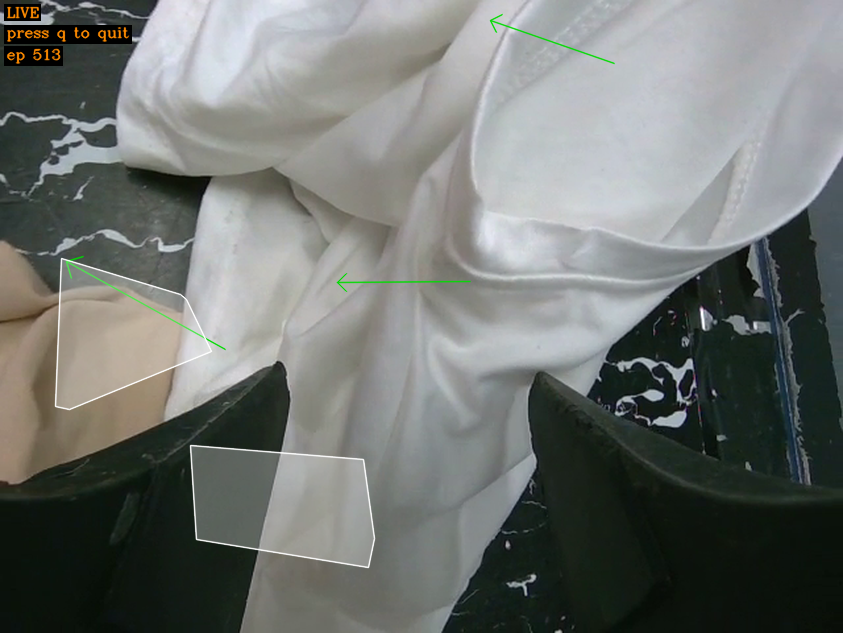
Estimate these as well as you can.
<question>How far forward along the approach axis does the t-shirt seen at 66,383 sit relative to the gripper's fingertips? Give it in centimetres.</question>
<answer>0.8 cm</answer>
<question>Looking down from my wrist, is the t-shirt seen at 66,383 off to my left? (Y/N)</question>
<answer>Y</answer>
